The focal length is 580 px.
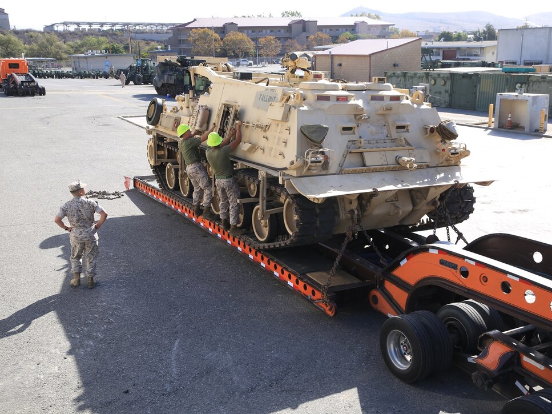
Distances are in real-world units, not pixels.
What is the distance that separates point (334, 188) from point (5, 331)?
422 centimetres

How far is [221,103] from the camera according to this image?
9.83 meters

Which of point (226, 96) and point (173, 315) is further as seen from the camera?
point (226, 96)

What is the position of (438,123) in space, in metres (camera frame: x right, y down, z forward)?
(2.42, -1.24, 8.68)

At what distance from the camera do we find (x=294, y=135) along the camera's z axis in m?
7.66

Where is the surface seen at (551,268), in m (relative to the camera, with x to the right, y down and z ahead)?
(2.90, 0.65, 6.13)

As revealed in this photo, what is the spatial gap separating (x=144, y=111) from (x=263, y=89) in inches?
903

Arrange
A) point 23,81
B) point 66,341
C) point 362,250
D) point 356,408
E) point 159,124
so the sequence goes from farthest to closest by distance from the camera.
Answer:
point 23,81 > point 159,124 > point 362,250 > point 66,341 > point 356,408

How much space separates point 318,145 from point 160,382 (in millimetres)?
3557

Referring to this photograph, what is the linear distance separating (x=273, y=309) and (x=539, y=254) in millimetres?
3396

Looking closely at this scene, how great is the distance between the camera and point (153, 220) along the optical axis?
1125 centimetres

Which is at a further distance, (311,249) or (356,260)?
(311,249)

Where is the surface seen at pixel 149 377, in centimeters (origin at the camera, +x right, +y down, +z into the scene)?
(-125, 169, 577)

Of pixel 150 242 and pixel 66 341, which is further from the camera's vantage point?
pixel 150 242

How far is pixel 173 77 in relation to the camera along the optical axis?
112 ft

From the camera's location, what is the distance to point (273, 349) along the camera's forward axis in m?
6.30

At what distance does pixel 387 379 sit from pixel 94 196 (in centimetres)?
889

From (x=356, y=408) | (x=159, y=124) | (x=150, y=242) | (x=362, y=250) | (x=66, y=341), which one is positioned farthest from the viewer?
(x=159, y=124)

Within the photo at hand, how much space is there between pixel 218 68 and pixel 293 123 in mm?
4146

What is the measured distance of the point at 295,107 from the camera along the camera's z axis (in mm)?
7835

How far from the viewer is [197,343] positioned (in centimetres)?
645

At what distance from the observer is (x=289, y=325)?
22.6 feet

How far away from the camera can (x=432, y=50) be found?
7589 centimetres
